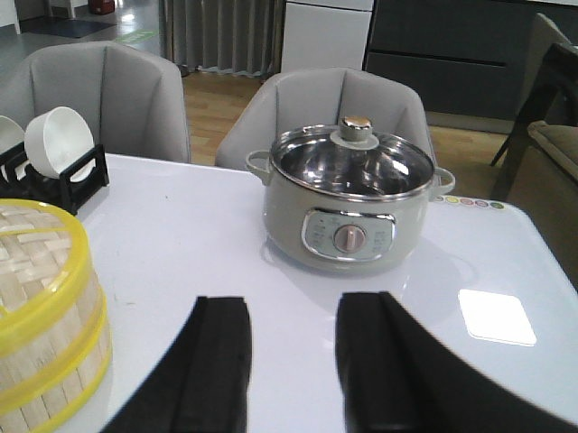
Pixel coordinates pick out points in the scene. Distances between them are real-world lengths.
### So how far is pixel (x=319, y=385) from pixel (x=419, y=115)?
distance from pixel (x=319, y=385) to pixel (x=419, y=115) is roughly 643mm

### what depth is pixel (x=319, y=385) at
From the lens, pixel (x=319, y=385) is about 477mm away.

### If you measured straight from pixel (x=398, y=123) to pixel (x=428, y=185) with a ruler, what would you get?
Going straight from pixel (x=398, y=123) to pixel (x=428, y=185) covers 395mm.

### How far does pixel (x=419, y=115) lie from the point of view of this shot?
Pixel (x=419, y=115) lies at roughly 935mm from the camera.

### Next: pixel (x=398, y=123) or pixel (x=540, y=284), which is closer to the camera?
The nearer to the camera, of pixel (x=398, y=123) and pixel (x=540, y=284), is pixel (x=540, y=284).

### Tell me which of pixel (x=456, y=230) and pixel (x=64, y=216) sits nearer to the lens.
Comparing how far pixel (x=456, y=230) and pixel (x=64, y=216) are from the camera, the nearer is pixel (x=64, y=216).

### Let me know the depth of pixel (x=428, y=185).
From the lens, pixel (x=428, y=185) is about 599mm away.

